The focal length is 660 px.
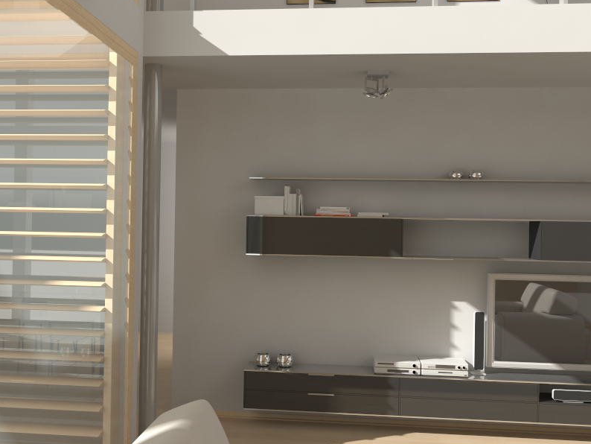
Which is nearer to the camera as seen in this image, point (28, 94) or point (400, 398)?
point (28, 94)

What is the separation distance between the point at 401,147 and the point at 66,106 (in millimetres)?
2914

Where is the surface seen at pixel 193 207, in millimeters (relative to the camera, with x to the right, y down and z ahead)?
(-850, -121, 5453)

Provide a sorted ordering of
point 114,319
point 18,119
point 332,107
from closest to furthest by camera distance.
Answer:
point 18,119 < point 114,319 < point 332,107

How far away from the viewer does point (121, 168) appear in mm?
3990

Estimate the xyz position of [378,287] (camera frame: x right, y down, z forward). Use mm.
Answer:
(666, 524, 5343)

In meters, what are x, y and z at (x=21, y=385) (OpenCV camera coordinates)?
(-1.17, 0.70, 2.77)

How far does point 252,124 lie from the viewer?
542 cm

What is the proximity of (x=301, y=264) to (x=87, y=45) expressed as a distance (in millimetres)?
2599

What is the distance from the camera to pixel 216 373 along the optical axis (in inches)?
214

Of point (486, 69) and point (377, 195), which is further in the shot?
point (377, 195)

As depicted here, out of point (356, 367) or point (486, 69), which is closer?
point (486, 69)

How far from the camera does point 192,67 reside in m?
4.67

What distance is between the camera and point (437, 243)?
5.31m

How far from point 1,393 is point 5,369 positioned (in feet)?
0.32

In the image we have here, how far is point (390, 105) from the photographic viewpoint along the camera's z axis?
17.5 ft

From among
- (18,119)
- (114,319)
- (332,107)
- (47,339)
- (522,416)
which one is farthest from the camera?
(332,107)

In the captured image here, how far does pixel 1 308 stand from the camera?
8.54 ft

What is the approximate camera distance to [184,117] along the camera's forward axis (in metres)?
5.46

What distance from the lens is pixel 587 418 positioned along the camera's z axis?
4.94 meters

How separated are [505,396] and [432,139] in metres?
2.04

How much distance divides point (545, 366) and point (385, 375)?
1.25 meters

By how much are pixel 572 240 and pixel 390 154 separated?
4.93 feet
